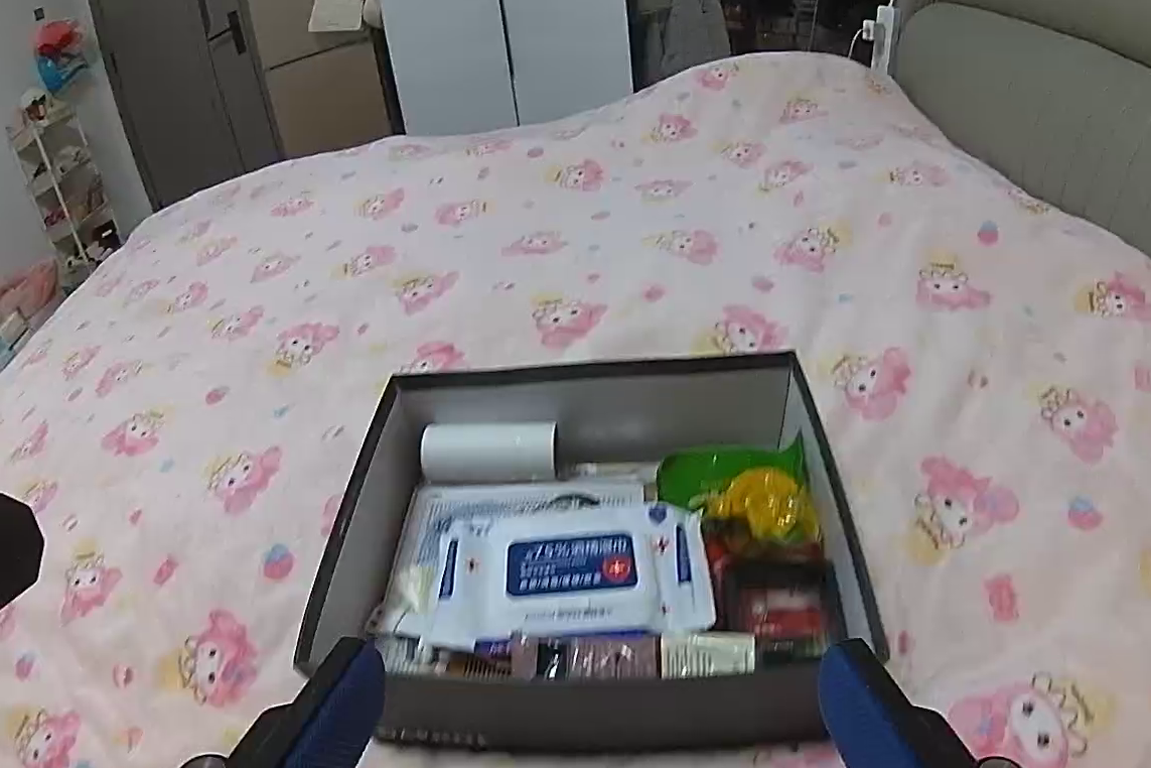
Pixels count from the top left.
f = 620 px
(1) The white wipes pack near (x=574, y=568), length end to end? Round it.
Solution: It measures roughly 16 cm.
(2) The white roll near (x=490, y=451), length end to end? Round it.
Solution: It measures roughly 10 cm.
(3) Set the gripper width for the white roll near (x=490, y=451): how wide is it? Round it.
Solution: Roughly 4 cm.
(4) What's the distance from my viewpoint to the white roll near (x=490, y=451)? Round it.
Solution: The white roll near (x=490, y=451) sits about 44 cm away.
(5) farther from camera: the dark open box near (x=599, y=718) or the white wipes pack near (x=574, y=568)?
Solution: I'd go with the white wipes pack.
